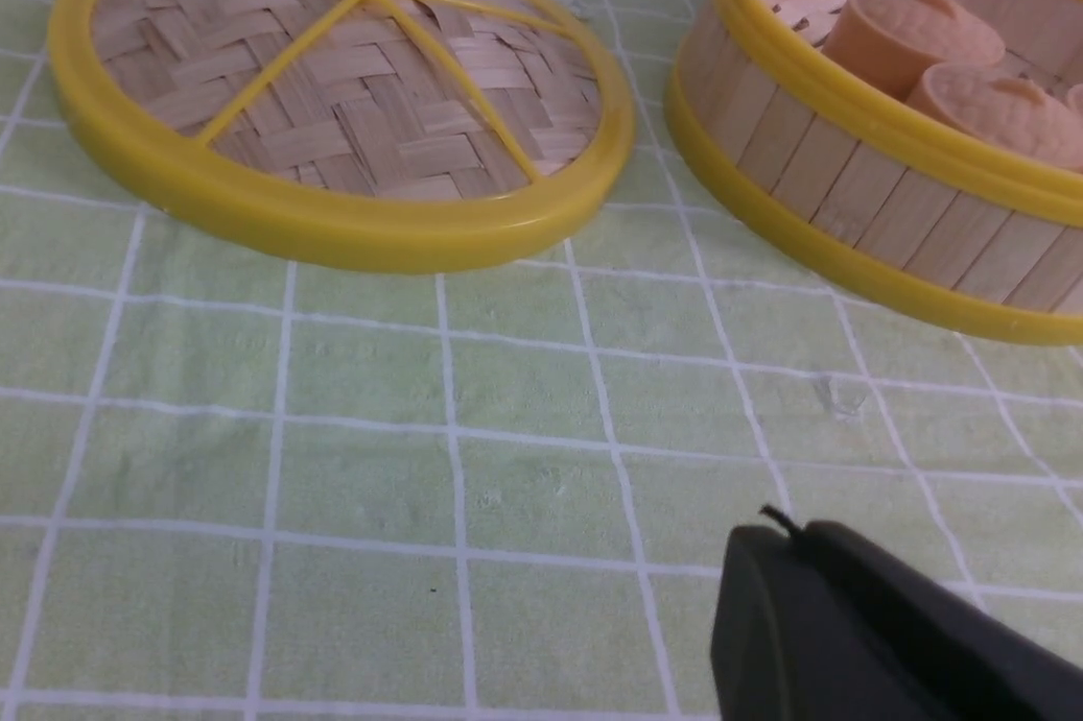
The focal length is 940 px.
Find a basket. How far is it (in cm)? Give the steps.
Location: (927, 218)
Endpoints: (684, 157), (1021, 157)
Size in the image = 1021 − 684 = 337 px
Actual size ≈ 11.6 cm
Depth = focal length × actual size ÷ size in the image = 940 × 11.6 ÷ 337 = 32.4 cm
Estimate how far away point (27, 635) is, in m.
0.193
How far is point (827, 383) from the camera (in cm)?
30.4
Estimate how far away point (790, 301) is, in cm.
33.0
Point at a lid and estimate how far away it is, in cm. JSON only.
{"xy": [360, 124], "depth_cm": 30.2}
